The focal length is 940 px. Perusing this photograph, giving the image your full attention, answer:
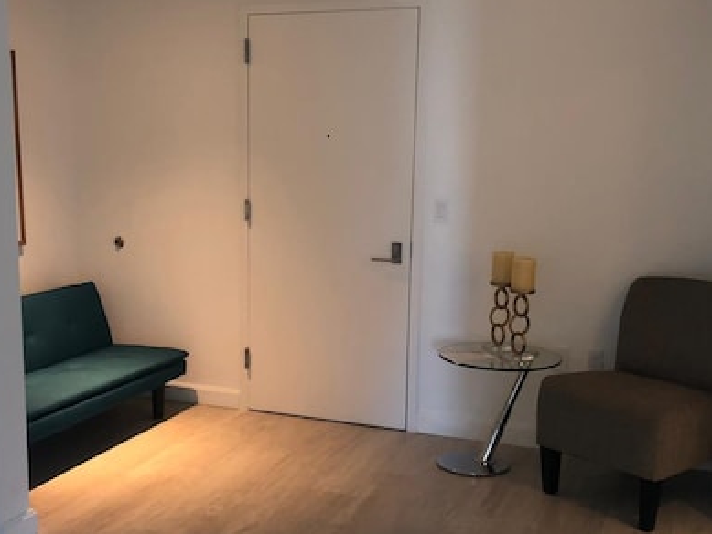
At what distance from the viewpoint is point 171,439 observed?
177 inches

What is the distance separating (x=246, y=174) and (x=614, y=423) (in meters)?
2.22

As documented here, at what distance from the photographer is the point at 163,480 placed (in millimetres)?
3956

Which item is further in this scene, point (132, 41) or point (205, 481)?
point (132, 41)

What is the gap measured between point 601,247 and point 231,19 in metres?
2.10

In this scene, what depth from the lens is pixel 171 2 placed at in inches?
189

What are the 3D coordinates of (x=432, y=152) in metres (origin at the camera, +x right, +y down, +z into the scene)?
(0.36, -0.53, 4.45)

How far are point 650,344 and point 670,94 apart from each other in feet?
3.50

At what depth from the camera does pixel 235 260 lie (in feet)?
16.0

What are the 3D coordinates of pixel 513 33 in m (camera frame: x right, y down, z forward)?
(0.70, -1.04, 4.28)

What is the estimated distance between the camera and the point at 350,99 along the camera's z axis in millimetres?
4544

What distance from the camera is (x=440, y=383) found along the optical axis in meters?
4.60

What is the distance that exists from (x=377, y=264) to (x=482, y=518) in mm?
1438

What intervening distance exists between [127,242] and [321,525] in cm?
220

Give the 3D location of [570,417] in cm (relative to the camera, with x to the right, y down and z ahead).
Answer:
(83, 59, 372)

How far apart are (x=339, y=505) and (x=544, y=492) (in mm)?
860

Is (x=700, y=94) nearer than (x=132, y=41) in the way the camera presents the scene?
Yes

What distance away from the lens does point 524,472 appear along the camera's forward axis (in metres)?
4.15

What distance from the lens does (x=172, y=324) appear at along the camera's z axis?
16.6ft

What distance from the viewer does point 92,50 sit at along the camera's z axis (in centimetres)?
496

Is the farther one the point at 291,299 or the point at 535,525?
the point at 291,299
